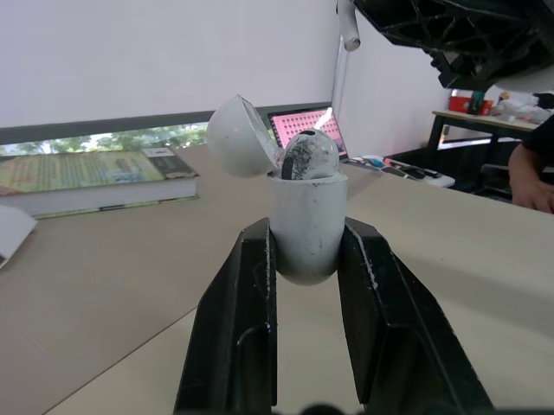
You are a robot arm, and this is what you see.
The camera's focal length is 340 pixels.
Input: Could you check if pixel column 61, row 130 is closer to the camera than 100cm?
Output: yes
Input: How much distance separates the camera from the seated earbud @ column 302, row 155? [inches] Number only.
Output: 3.2
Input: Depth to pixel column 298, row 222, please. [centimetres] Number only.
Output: 7.9
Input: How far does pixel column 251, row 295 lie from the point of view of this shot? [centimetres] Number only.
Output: 6.4
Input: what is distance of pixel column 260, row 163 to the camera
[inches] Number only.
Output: 3.4
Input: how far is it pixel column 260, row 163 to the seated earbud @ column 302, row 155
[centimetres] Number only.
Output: 1.2
